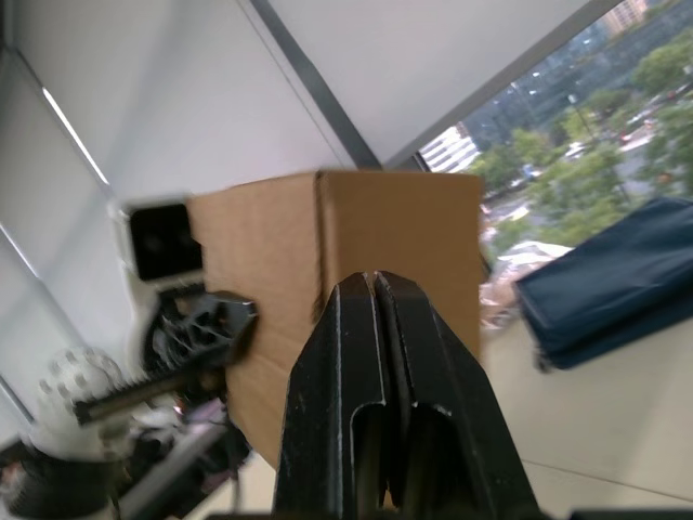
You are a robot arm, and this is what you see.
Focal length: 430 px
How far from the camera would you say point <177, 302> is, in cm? That's 21.0 cm.
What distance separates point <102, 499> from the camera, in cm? Estimated at 28.1 cm.
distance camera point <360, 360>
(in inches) Point <360, 360> sits about 2.5 in away.
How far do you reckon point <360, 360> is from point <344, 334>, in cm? 0.6 cm
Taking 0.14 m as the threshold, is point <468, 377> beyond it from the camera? No
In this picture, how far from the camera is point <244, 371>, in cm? It's roughly 16.7 cm from the lens.
